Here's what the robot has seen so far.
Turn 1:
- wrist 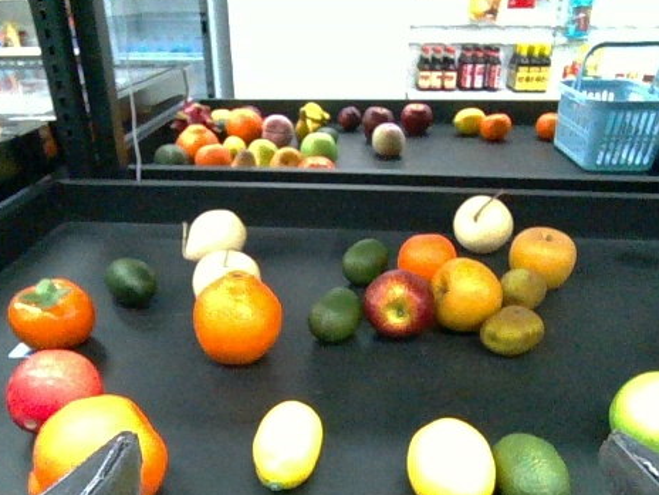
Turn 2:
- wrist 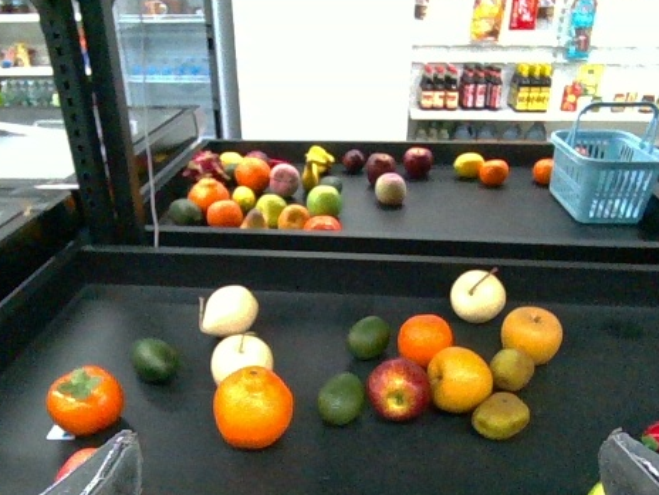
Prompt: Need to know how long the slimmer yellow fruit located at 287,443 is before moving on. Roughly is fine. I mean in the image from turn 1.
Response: 8 cm

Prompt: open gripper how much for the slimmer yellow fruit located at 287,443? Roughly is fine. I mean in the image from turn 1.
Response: 6 cm

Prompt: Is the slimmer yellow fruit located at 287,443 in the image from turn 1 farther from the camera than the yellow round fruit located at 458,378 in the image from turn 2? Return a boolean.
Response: false

